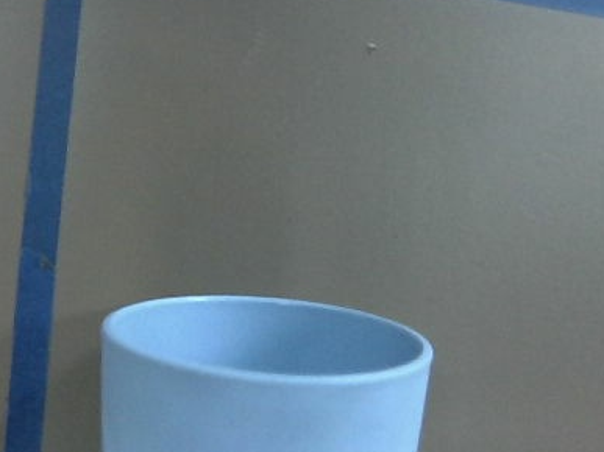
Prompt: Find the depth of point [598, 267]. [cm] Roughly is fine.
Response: About 25 cm from the camera.

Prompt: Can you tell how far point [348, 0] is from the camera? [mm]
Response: Its depth is about 222 mm.

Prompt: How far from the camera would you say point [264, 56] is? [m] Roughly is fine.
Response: 0.21 m.

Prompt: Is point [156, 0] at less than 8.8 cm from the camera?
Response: no

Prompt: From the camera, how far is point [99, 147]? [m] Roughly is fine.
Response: 0.20 m from the camera.

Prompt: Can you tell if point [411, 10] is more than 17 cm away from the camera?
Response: yes

